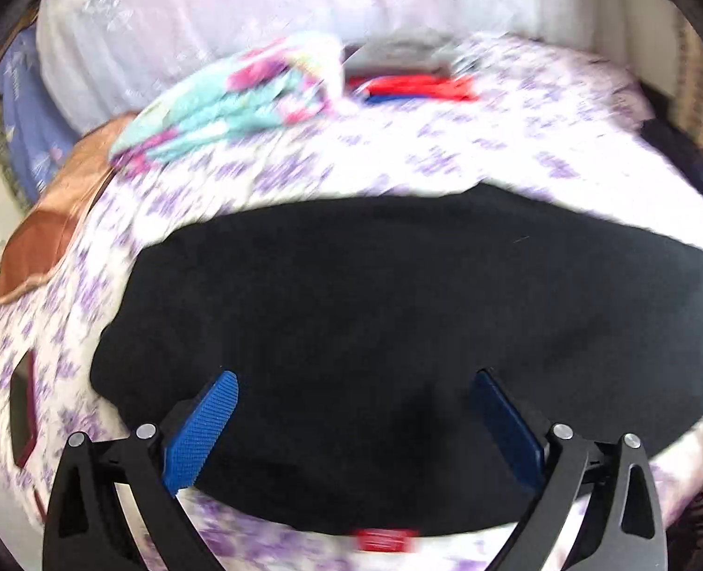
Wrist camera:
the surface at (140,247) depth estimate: 0.231 meters
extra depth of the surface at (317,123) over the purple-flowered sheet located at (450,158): 0.063 meters
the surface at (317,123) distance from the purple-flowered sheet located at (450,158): 0.181 meters
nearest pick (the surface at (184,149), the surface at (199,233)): the surface at (199,233)
